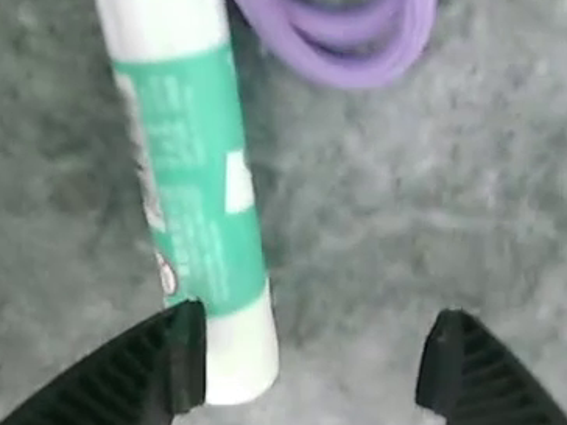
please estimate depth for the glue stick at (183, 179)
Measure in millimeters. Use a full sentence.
The camera sees the glue stick at (183, 179) at a depth of 103 mm.
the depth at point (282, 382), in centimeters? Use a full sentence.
The camera sees point (282, 382) at a depth of 16.0 cm.
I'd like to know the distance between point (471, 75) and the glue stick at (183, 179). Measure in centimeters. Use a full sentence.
distance from point (471, 75) to the glue stick at (183, 179) is roughly 5.2 cm
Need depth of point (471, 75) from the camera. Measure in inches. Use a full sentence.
Point (471, 75) appears at a camera distance of 4.7 in.
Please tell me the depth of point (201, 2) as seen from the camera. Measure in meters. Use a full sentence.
Point (201, 2) appears at a camera distance of 0.099 m.
